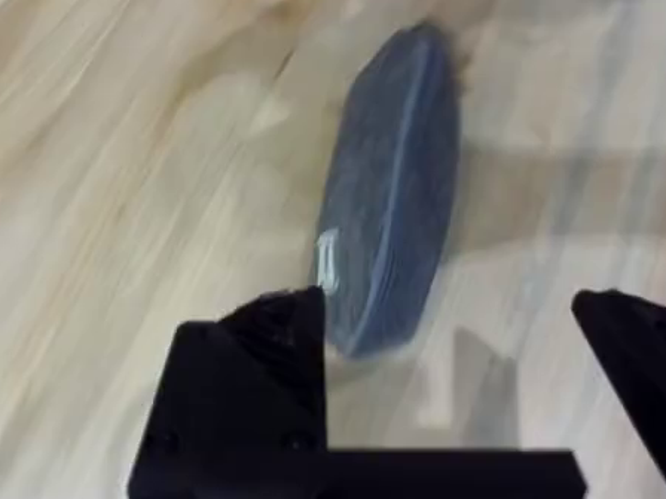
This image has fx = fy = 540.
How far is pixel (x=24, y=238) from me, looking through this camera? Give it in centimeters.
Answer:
38.2
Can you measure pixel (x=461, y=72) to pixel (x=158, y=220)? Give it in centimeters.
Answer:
26.5
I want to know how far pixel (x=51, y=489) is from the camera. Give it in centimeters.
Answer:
33.9
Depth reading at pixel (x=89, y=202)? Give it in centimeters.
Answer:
39.2
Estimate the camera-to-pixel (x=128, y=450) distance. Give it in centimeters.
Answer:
34.8
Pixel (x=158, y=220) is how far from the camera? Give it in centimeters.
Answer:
39.1
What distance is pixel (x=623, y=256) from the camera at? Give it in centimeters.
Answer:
40.1
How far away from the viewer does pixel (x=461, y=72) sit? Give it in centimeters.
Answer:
44.0
